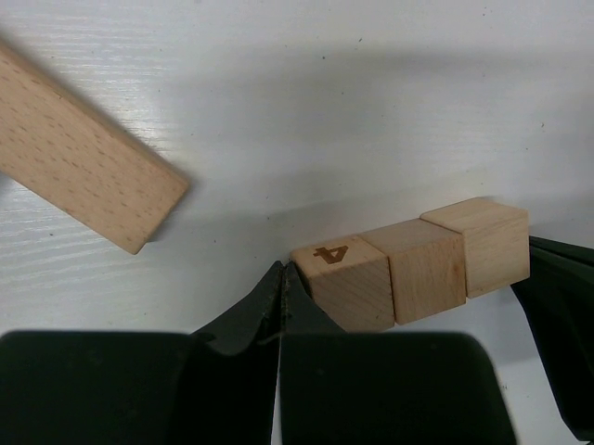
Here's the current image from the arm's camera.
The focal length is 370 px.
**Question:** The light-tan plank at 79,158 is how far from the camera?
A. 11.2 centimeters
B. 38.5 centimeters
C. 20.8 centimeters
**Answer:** A

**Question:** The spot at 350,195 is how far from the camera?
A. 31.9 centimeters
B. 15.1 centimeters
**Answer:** B

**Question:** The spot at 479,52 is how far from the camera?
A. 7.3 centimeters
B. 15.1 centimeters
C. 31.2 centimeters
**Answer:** B

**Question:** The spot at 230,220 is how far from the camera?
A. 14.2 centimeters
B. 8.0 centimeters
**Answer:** A

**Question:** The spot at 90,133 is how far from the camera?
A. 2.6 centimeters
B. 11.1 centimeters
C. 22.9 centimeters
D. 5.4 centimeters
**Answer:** B

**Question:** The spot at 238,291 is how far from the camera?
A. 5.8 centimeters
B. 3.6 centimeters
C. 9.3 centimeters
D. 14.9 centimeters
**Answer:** D

